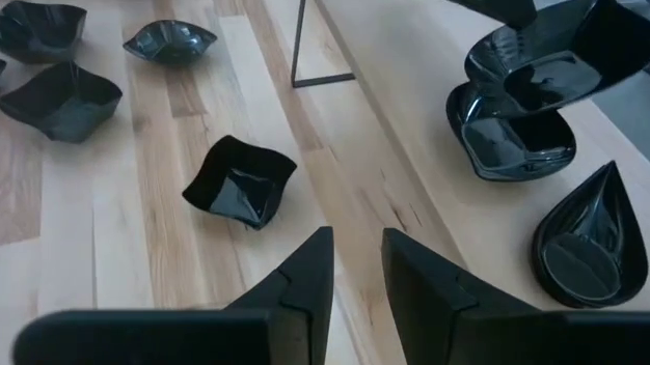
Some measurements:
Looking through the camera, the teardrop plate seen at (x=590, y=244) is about 0.19 m away.
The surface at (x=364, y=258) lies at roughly 0.35 m from the camera.
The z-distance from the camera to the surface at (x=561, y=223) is 0.21 m.
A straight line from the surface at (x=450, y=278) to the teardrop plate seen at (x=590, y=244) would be 0.18 m long.
